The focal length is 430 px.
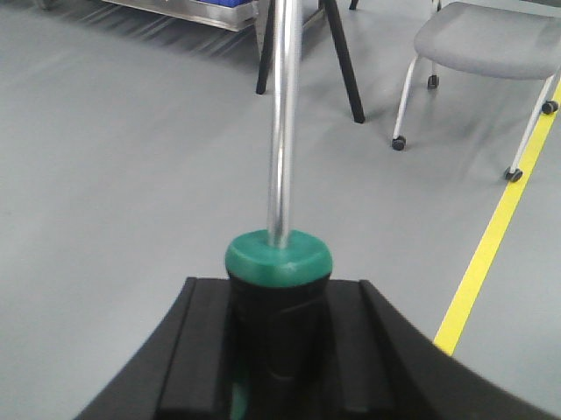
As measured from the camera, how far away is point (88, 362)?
4.145 feet

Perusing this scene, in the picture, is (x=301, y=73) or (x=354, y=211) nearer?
(x=354, y=211)

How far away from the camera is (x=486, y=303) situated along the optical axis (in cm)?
127.2

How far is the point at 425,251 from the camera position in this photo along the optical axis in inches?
55.89

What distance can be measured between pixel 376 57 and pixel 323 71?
0.972 ft

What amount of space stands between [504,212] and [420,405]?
5.308ft

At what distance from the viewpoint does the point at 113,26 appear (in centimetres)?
286.2

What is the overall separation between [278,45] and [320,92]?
2057mm

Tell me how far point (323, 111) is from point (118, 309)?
47.44 inches

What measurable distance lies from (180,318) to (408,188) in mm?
1605

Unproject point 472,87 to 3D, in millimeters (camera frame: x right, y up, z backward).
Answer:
(891, 491, -2026)

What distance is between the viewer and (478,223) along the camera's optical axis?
4.858 ft

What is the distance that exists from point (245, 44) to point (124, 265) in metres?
1.566

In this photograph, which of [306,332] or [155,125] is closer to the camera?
[306,332]

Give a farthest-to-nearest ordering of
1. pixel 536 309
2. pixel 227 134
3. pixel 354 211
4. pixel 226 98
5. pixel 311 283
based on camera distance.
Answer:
pixel 226 98
pixel 227 134
pixel 354 211
pixel 536 309
pixel 311 283

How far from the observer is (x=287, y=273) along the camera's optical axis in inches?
3.73

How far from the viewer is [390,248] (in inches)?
56.68

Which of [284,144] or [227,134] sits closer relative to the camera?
[284,144]

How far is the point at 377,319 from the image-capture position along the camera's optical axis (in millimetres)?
93

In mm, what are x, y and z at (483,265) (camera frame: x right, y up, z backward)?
(633, -224, -1363)

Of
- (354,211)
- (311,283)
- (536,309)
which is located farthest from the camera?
(354,211)

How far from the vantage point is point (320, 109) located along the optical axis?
2.014 m

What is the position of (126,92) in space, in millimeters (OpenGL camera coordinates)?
(-799, 532, -2281)
